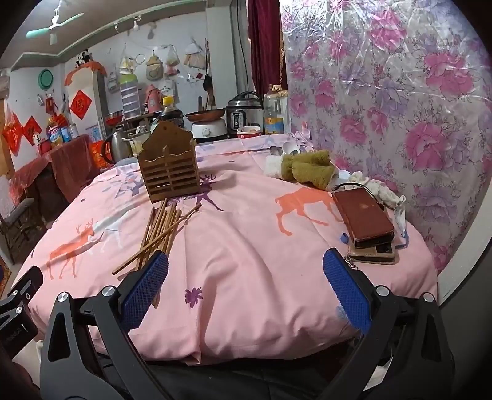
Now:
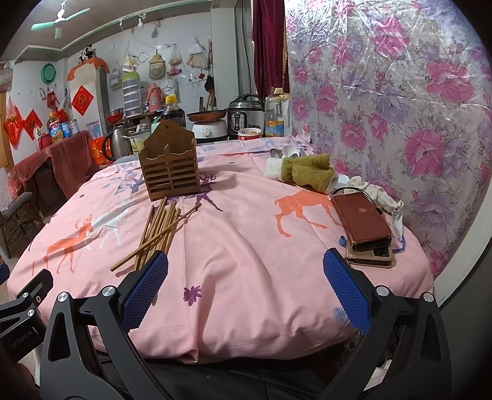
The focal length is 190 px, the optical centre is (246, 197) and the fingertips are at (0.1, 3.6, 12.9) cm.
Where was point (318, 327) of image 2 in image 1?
[320, 326]
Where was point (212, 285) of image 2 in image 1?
[213, 286]
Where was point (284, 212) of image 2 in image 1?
[285, 210]
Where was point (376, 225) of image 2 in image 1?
[378, 221]
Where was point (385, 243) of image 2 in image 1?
[387, 239]
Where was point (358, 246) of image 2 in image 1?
[360, 243]
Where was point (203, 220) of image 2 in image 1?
[203, 220]
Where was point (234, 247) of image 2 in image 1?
[235, 247]
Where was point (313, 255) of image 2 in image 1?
[314, 253]
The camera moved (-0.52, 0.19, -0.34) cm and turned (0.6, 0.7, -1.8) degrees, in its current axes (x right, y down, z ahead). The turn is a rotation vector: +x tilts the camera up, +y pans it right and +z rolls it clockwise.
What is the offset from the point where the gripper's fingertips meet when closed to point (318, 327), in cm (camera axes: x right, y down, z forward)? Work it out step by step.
In image 1: (320, 326)
Lens distortion: too large to triangulate
Depth ≈ 17.6 cm
Right of the camera ≈ 8.7 cm
Down from the camera ≈ 15.6 cm
From the fingertips = (right, down, depth) − fingertips = (8.7, 15.6, 17.6) − (0.1, 3.6, 12.9) = (8.6, 12.0, 4.7) cm
Would the fingertips close on that exact spot? no
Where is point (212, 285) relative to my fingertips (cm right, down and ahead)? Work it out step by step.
In image 1: (213, 286)
Lens distortion: small
Corrected for the turn = (213, 286) rotated by (-0.6, -0.7, 1.8) degrees = (208, 288)
Parallax in x = 208 − 212 = -4 px, too small to triangulate
Depth ≈ 23.9 cm
Right of the camera ≈ -4.7 cm
Down from the camera ≈ 12.2 cm
From the fingertips = (right, down, depth) − fingertips = (-4.7, 12.2, 23.9) − (0.1, 3.6, 12.9) = (-4.8, 8.6, 11.0) cm
Would the fingertips close on that exact spot? no
